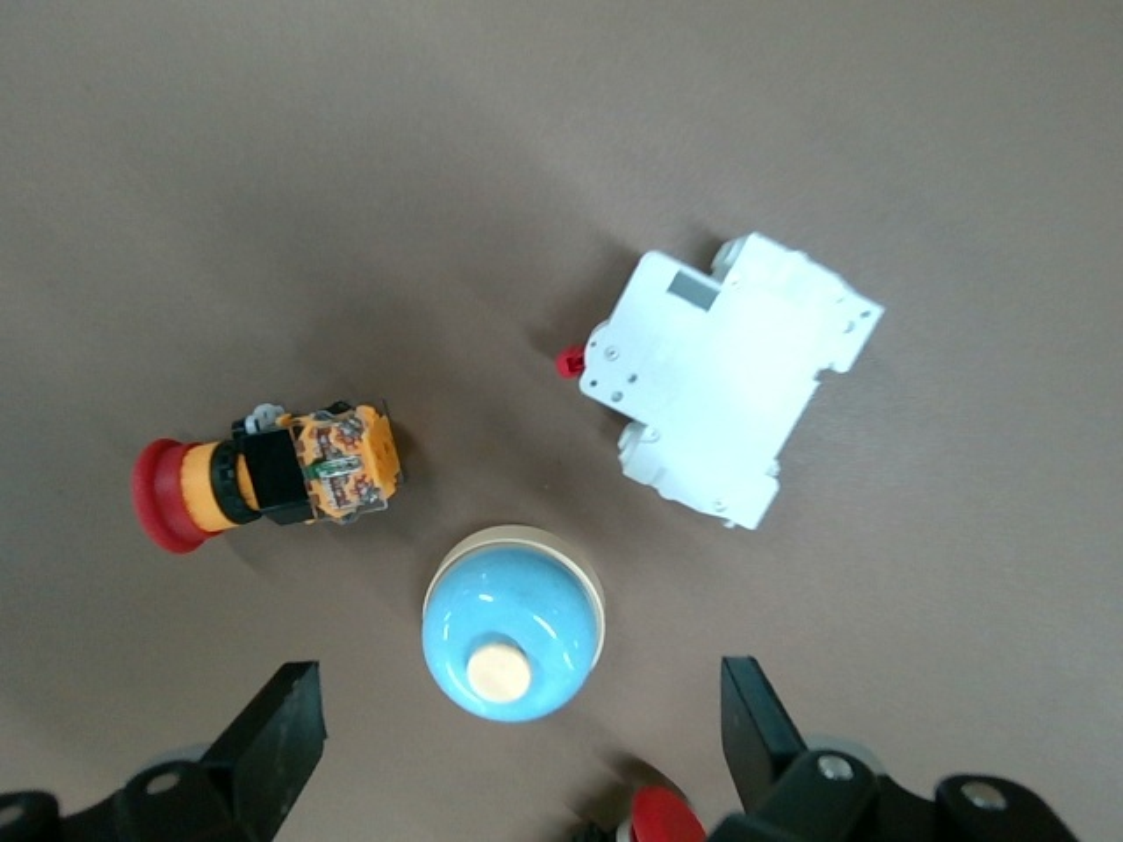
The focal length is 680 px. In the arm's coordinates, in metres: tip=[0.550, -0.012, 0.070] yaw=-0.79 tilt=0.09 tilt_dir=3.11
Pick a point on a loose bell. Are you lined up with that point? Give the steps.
Loose bell: pixel (515, 623)
Where the gripper would land: (540, 583)
Gap right in the picture ≈ -0.008 m
Gap up in the picture ≈ -0.010 m
Picture right, in the arm's axes = (cos(yaw), sin(yaw)) = (cos(-0.79), sin(-0.79)) = (0.704, -0.710)
Picture up, in the arm's axes = (-sin(yaw), cos(yaw)) = (0.710, 0.704)
Move = gap right * picture right + gap up * picture up = -0.008 * (0.704, -0.710) + (-0.010) * (0.710, 0.704) = (-0.013, -0.001) m
Target = tip + move = (0.550, -0.012) + (-0.013, -0.001) = (0.537, -0.013) m
Length of the move = sqrt((-0.013)^2 + (-0.001)^2) = 0.013 m
Lined up (within 0.02 m)? 0.013 < 0.02, so yes
